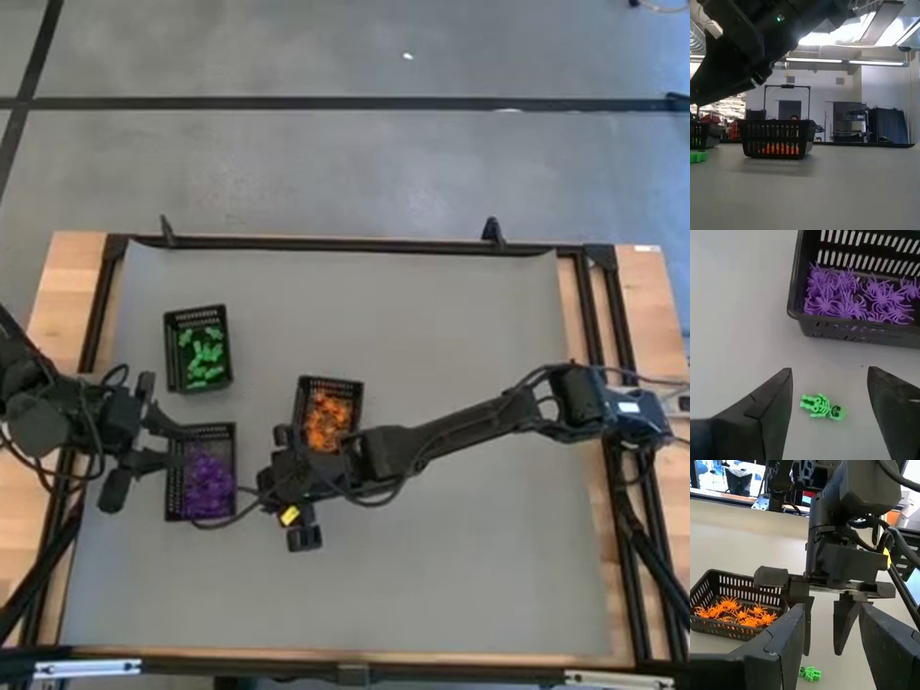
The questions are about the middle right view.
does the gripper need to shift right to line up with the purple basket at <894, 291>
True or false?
true
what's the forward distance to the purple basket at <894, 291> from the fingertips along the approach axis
13.0 cm
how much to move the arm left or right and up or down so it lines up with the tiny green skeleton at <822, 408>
left: 0.1 cm, down: 4.9 cm
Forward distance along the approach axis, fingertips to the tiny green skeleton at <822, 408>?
4.1 cm
